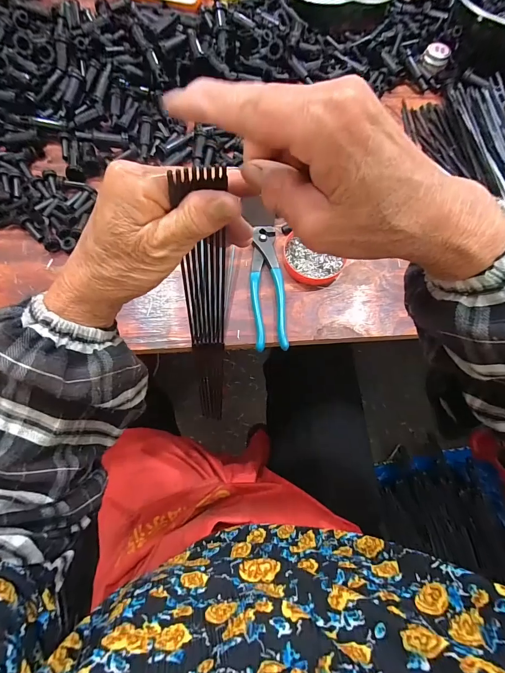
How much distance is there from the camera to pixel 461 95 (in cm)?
48.5

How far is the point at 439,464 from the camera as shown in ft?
3.193

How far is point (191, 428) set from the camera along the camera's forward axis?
3.828ft

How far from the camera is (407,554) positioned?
9.01 inches

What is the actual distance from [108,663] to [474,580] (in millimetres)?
207

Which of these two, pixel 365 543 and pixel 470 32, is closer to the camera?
pixel 365 543

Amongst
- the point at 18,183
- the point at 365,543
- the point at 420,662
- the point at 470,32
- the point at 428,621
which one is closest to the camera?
the point at 420,662

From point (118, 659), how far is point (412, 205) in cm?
27.2

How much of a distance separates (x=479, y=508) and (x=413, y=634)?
952 millimetres

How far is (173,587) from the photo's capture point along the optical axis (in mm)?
225

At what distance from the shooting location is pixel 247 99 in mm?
140

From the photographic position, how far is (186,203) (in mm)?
186

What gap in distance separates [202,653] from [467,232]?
0.261 meters

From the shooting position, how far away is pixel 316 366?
1.781 feet

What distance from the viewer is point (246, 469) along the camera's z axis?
1.977 ft

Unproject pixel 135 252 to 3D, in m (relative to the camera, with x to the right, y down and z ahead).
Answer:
(-0.068, -0.050, 0.192)

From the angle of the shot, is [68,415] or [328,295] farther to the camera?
[328,295]

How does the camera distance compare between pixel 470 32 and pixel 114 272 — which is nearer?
pixel 114 272

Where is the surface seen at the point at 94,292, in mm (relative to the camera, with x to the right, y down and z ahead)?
(-97, -27, 201)

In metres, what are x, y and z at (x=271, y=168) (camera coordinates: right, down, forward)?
(0.010, -0.089, 0.174)

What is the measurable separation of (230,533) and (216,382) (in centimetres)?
83.6

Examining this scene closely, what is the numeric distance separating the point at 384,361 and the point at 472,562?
595 mm

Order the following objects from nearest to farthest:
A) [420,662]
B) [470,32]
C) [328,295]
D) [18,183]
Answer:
[420,662] → [328,295] → [18,183] → [470,32]
